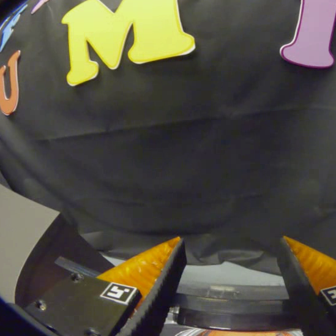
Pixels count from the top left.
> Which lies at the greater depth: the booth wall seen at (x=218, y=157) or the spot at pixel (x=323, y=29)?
The booth wall seen at (x=218, y=157)
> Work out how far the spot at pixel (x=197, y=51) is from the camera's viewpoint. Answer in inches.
Approximately 13.7 in
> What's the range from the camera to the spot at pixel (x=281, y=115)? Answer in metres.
Approximately 0.393 m
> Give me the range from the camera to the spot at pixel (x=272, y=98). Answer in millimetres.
Approximately 372 mm
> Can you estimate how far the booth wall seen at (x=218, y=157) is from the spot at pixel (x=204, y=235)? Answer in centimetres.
Approximately 56.8 cm
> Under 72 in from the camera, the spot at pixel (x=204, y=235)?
Yes
